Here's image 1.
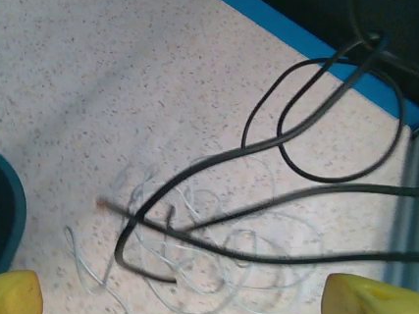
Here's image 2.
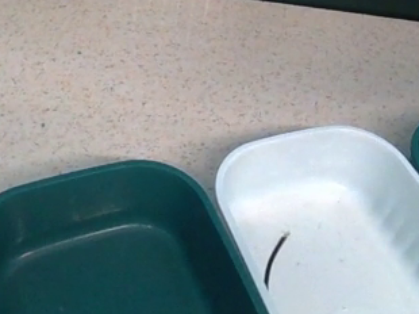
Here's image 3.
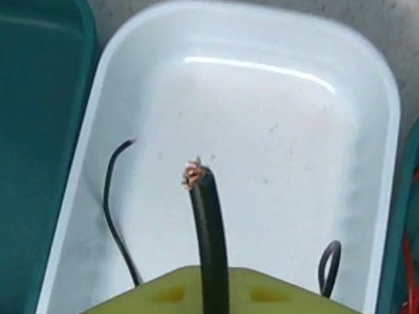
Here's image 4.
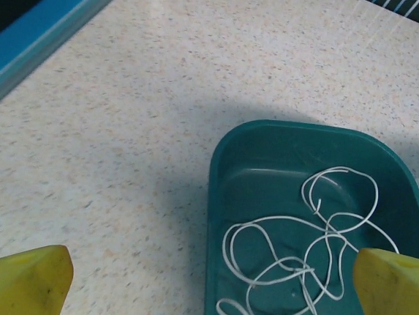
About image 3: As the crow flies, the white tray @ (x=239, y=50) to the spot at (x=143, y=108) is 7.1 cm.
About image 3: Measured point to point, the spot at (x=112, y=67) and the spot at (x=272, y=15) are 9.3 cm apart.
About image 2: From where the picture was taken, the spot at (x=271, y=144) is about 41.1 cm away.
